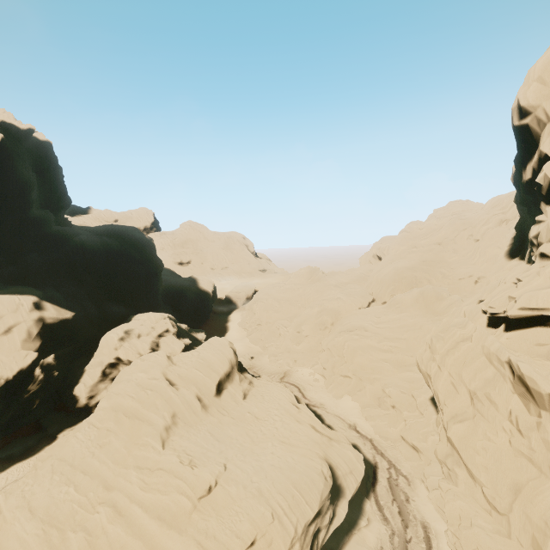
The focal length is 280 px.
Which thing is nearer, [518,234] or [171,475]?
[171,475]

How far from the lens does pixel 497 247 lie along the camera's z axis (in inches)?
1619

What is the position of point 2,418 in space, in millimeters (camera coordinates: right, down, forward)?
(-31781, 16766, 32031)

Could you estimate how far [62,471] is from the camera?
66.2ft

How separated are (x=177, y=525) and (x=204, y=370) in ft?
43.8

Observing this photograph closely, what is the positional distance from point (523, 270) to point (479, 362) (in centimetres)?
637

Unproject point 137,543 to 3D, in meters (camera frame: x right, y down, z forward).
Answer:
(-7.87, 15.42, 15.79)

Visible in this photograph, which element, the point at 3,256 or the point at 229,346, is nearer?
the point at 229,346

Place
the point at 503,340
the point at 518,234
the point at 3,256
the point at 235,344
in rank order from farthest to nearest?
the point at 235,344 → the point at 3,256 → the point at 518,234 → the point at 503,340

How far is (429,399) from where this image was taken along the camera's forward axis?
28250 mm

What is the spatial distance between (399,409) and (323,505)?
1590 centimetres

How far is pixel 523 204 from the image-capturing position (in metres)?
18.9

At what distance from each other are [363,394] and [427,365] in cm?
1845

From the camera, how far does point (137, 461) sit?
19859mm

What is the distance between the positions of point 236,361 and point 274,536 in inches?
690

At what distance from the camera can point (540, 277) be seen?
15.0m

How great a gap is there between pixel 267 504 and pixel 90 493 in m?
12.1

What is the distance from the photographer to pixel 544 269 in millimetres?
14961

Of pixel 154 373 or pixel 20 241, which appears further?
pixel 20 241

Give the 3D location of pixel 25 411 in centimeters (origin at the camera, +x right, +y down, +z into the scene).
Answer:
(-3016, 1645, 3322)

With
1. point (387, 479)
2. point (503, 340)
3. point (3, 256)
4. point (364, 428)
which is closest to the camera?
point (503, 340)

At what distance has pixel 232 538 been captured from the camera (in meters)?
15.7

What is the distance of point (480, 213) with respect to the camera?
46344mm
